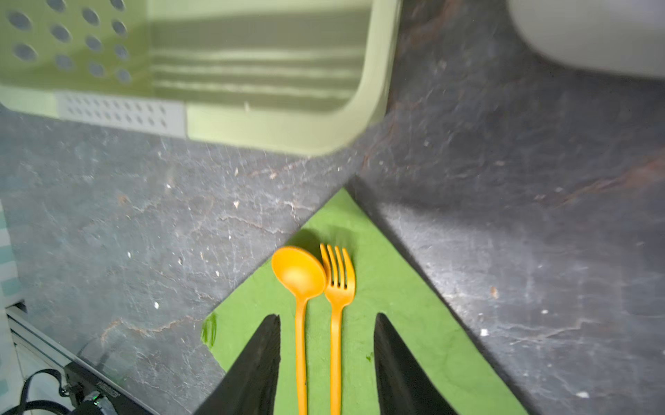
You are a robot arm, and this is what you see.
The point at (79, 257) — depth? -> 29.8 cm.
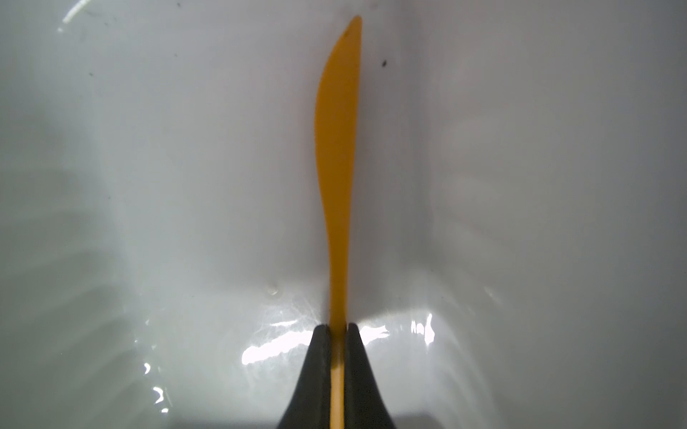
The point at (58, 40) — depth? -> 8.0 cm.
